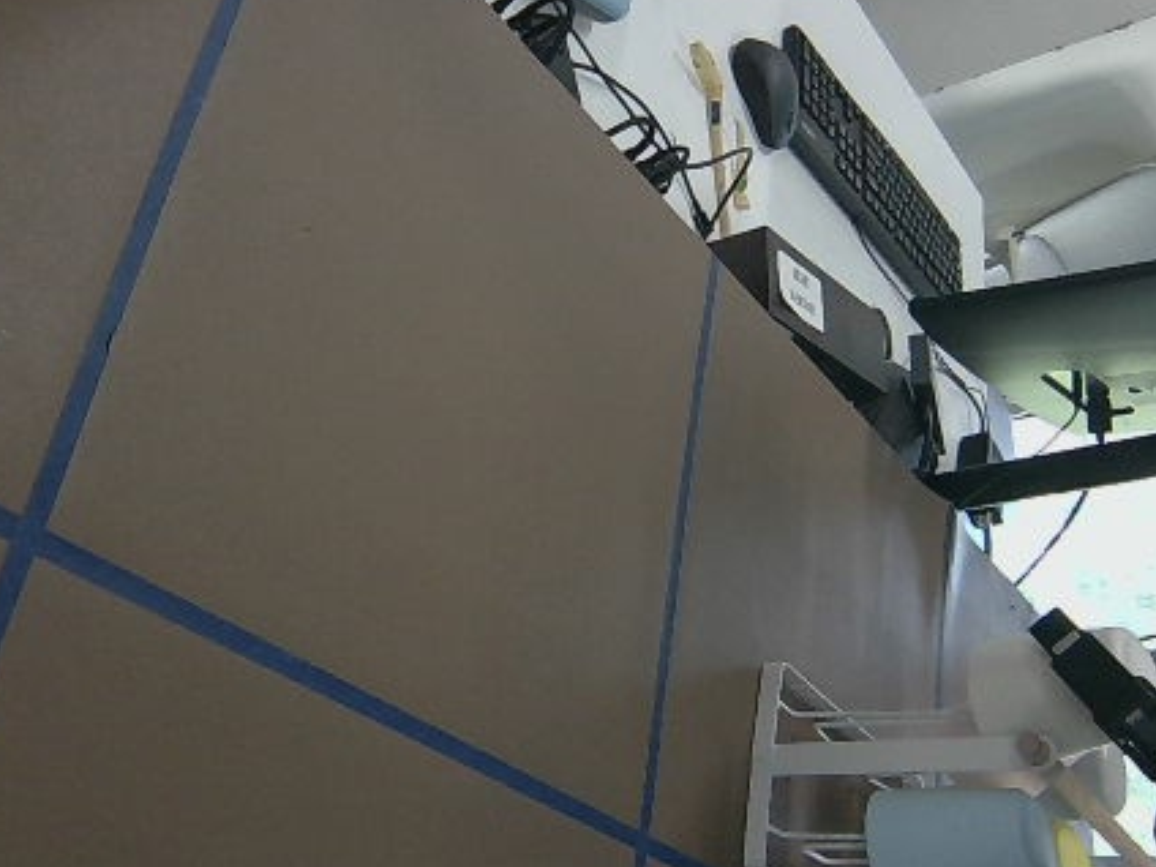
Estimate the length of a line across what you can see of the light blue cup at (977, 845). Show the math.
True span ≈ 10.0 cm
Edge pixels: (869, 863), (1052, 833)
Span in the image = sqrt((1052 - 869)^2 + (863 - 833)^2) = 185 px
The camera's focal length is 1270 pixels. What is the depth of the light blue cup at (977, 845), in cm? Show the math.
Distance = focal length * true span / span in the image = 1270 * 10.0 / 185 = 68.6 cm
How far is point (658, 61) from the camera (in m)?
1.092
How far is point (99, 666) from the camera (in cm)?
44.9
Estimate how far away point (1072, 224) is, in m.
2.392
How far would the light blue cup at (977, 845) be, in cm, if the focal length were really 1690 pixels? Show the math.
Distance = focal length * true span / span in the image = 1690 * 10.0 / 185 = 91.4 cm
